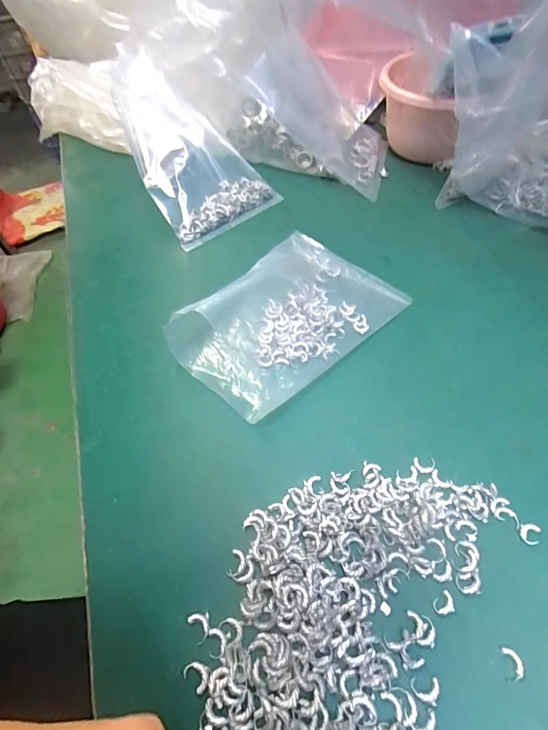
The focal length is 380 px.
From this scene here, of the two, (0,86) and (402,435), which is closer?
(402,435)

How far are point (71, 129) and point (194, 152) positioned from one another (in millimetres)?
271

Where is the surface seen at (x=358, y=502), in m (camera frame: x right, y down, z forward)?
(0.057, 0.093, 0.257)

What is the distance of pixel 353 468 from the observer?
0.896 feet

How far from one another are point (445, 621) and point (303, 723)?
0.095 meters

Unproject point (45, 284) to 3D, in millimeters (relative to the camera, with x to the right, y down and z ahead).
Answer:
(-885, -312, 1473)

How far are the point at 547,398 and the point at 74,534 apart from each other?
1.070m

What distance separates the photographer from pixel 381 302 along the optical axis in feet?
1.191

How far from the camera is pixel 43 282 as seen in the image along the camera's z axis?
4.856 ft

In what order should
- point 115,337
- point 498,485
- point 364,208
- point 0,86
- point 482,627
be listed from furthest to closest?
point 0,86 → point 364,208 → point 115,337 → point 498,485 → point 482,627

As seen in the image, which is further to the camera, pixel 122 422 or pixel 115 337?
pixel 115 337

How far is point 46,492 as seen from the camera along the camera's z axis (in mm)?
1015

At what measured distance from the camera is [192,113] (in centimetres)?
44.3

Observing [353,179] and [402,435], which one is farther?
[353,179]

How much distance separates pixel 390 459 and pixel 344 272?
195mm

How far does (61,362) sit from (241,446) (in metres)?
1.230

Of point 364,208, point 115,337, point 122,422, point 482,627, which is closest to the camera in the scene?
point 482,627

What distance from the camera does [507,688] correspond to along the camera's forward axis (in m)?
0.203

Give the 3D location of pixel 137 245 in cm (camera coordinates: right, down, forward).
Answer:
(-15.4, -13.5, 42.8)

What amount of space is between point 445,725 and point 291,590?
0.098 metres

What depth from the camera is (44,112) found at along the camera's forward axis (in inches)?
21.61

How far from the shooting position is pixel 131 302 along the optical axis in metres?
0.382

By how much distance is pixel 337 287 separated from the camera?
0.377m
